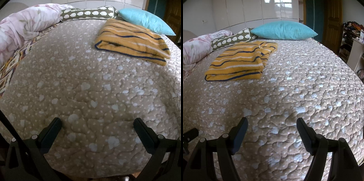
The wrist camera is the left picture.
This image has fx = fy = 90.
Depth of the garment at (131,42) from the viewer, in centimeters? 16.8 cm
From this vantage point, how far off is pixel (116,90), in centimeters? 13.8 cm
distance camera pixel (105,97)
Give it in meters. 0.133 m
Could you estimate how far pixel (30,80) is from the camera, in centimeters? 16.5 cm
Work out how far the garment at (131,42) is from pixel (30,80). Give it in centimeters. 26.0 cm
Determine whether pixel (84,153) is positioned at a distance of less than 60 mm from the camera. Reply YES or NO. NO
